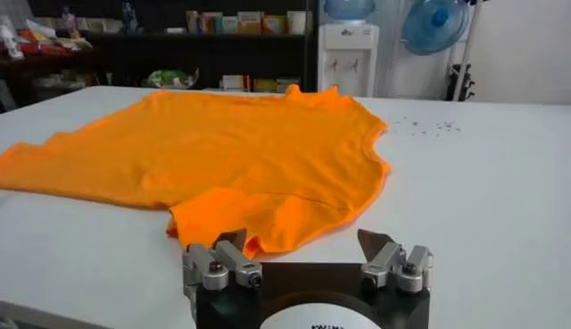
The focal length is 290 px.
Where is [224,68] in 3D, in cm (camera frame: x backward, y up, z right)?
(-201.9, 67.3, -44.8)

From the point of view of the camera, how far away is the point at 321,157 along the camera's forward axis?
1.353 ft

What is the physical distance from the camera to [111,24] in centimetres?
195.8

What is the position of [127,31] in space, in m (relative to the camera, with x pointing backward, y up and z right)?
(-1.871, 0.863, -1.046)

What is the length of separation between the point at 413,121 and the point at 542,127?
20.9 cm

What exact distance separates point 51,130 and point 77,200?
30.4 centimetres

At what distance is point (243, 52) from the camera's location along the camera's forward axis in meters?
1.94

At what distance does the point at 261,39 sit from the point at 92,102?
4.497 ft

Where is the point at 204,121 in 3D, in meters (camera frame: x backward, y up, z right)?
(-0.561, 0.085, -0.162)

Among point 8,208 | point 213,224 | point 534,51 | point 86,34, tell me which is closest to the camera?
point 213,224

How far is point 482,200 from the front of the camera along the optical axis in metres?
0.32

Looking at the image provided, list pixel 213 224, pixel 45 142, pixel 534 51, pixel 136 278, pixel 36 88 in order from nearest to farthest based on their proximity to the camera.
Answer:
pixel 136 278 → pixel 213 224 → pixel 45 142 → pixel 534 51 → pixel 36 88

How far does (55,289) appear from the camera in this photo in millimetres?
235

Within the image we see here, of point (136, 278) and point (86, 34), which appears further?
point (86, 34)

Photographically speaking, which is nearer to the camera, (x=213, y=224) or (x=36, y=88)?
(x=213, y=224)

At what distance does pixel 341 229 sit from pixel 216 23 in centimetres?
188.7

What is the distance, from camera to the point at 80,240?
285mm

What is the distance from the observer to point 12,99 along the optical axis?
2.06 m

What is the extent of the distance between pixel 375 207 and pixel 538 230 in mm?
153

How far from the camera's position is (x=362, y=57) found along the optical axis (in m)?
1.49

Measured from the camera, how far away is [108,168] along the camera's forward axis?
1.335ft

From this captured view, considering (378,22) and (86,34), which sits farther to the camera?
(86,34)

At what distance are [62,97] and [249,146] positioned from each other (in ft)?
1.99
